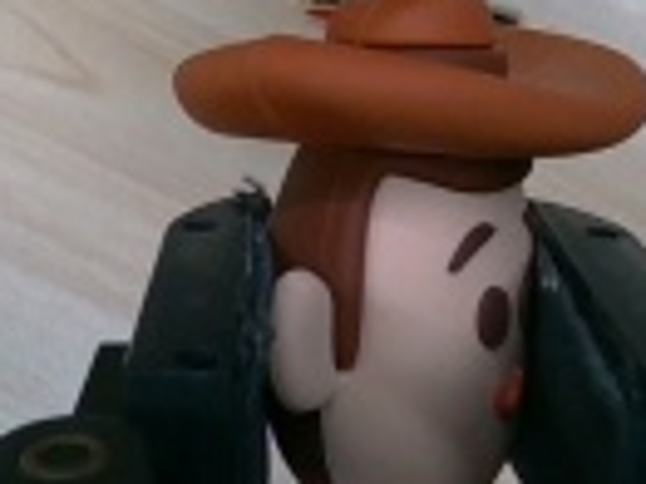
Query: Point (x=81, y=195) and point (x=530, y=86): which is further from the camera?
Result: point (x=81, y=195)
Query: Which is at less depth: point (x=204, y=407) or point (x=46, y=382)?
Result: point (x=204, y=407)
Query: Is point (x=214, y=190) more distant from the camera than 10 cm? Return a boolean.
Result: true
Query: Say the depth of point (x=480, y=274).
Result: 9.2 cm
